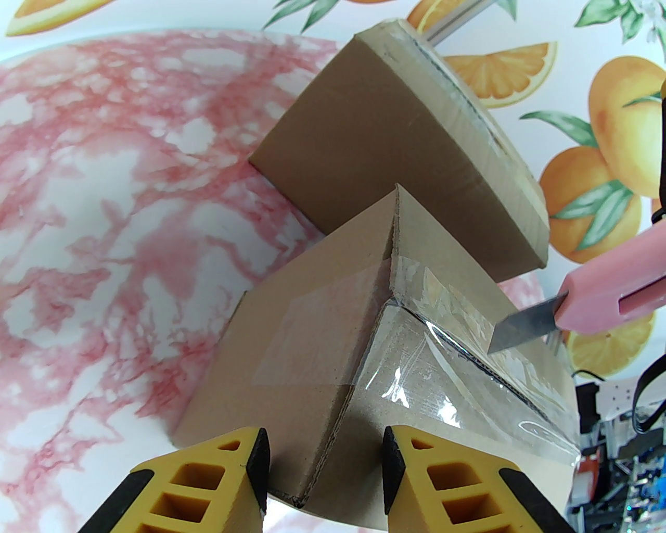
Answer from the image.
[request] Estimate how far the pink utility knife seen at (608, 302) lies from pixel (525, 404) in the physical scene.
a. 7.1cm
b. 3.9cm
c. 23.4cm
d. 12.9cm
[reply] d
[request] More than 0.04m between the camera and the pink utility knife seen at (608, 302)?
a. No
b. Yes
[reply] b
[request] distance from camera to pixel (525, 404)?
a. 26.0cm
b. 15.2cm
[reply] b
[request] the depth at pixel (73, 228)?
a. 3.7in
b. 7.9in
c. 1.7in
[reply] b
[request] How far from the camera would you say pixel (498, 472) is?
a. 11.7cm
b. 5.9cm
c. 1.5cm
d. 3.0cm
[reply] b
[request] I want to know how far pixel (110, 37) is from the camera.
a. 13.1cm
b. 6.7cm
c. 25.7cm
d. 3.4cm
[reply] c
